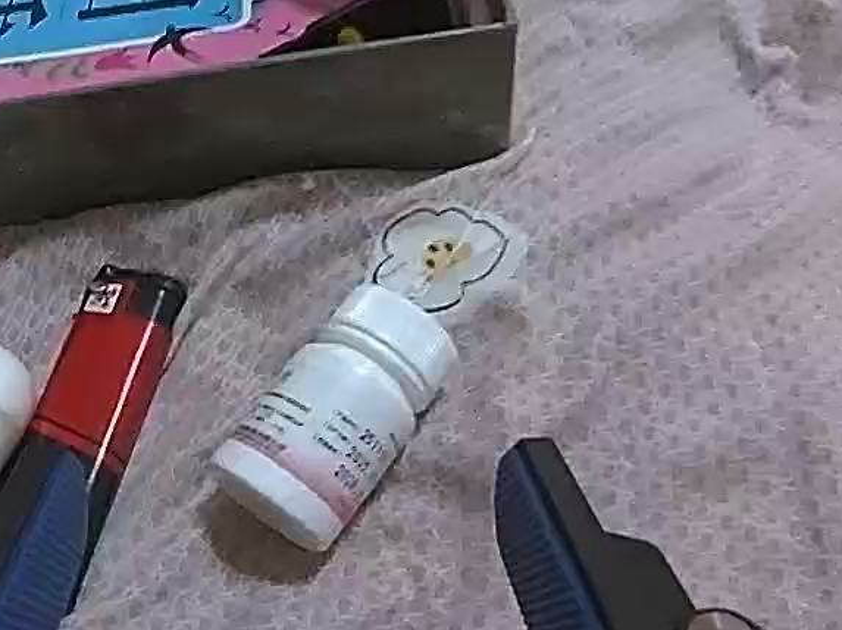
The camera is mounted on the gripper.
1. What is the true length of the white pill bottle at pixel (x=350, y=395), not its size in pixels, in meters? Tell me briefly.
The actual length of the white pill bottle at pixel (x=350, y=395) is close to 0.048 meters.
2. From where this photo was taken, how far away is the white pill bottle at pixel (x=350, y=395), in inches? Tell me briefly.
The white pill bottle at pixel (x=350, y=395) is at a depth of 6.2 inches.
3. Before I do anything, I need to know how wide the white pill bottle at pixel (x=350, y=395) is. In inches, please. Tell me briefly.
In reality, the white pill bottle at pixel (x=350, y=395) is 1.0 inches wide.
